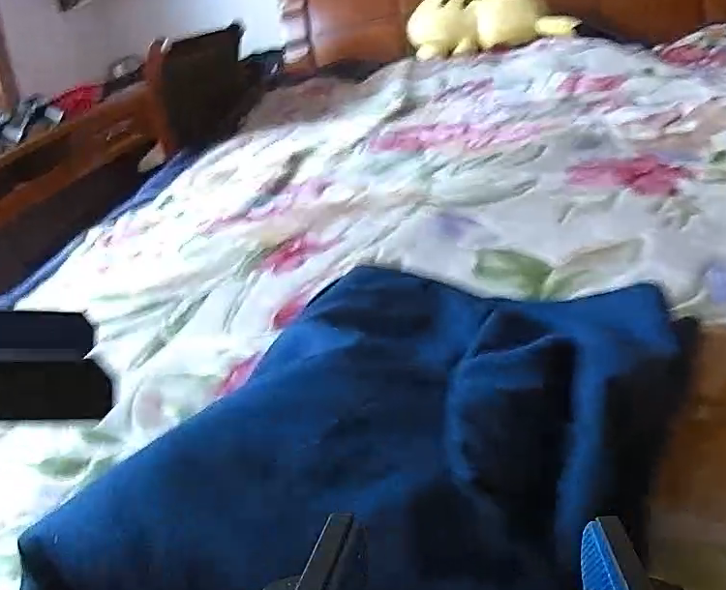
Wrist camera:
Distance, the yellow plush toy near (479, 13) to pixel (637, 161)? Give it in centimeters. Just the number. 103.8
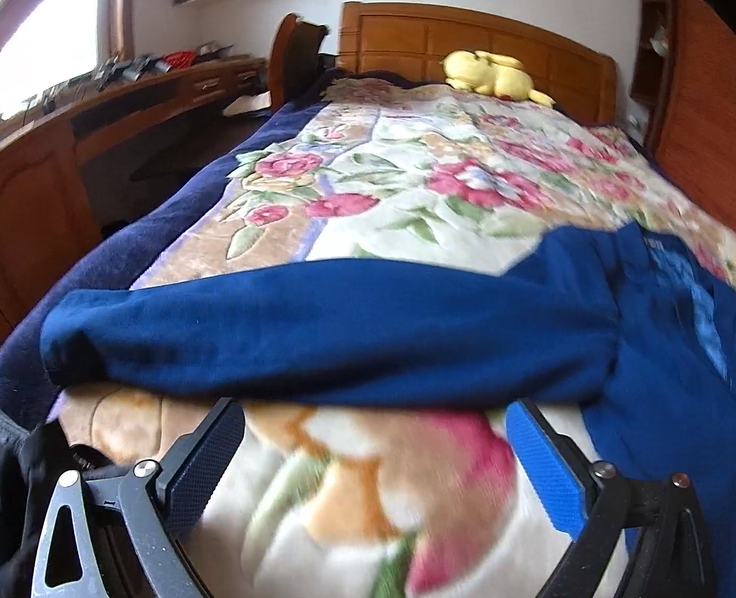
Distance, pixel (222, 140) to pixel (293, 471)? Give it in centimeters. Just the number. 102.4
